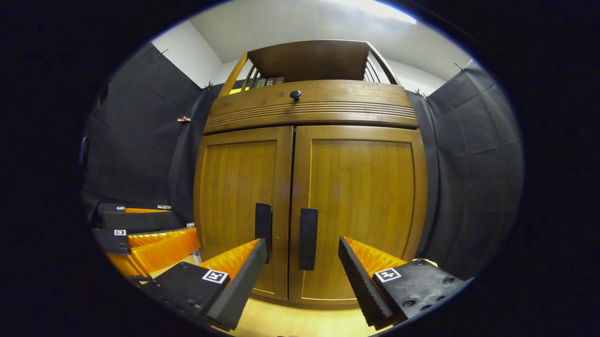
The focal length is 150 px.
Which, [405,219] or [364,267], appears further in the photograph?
[405,219]

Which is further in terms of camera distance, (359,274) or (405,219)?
(405,219)

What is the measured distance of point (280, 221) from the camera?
287mm

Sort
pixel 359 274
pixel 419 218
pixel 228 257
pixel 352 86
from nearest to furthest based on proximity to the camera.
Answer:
pixel 359 274, pixel 228 257, pixel 419 218, pixel 352 86

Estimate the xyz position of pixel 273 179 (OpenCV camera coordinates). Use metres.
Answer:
(-0.055, 0.017, 0.301)

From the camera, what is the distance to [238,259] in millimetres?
100

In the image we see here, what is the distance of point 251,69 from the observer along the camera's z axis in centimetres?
59.6

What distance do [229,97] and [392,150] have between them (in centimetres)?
46.9

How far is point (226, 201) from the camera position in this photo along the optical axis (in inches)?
12.33

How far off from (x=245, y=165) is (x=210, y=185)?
118 millimetres

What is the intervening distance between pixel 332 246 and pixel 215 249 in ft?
0.99

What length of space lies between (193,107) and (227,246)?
1.20 m

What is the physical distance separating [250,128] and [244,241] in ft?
0.99

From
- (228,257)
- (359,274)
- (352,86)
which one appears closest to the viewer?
(359,274)

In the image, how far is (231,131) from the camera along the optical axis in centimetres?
35.8

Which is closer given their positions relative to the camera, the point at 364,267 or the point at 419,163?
the point at 364,267

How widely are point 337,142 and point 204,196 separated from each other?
1.153ft

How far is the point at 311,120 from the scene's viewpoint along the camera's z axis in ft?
1.00

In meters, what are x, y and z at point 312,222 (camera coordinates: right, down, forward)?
(0.020, 0.097, 0.243)

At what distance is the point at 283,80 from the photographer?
2.085 ft

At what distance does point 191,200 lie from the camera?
2.653 ft

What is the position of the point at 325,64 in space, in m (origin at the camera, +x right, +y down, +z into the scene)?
(0.124, -0.626, 0.573)

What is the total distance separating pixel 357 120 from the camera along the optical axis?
0.28 meters
